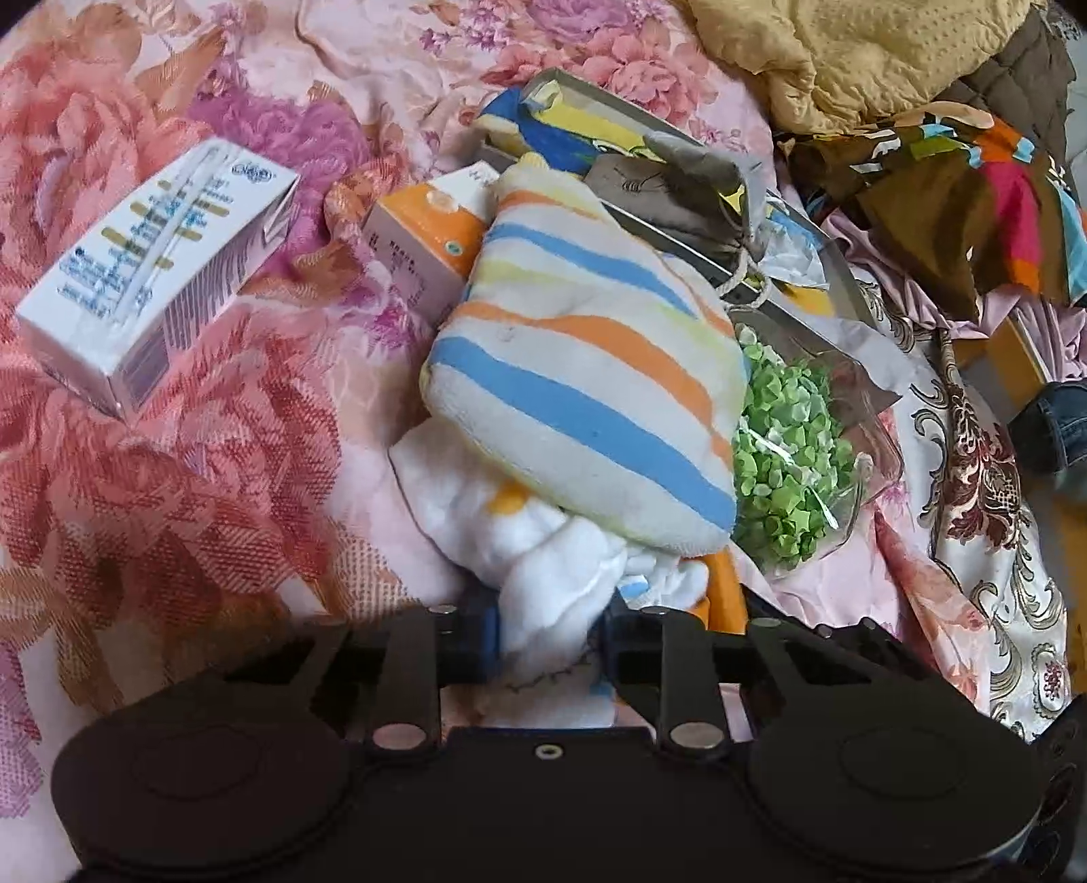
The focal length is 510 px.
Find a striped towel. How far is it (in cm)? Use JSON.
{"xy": [586, 363], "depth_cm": 12.5}
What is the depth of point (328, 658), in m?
0.077
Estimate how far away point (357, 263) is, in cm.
15.6
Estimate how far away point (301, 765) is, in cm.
4.9
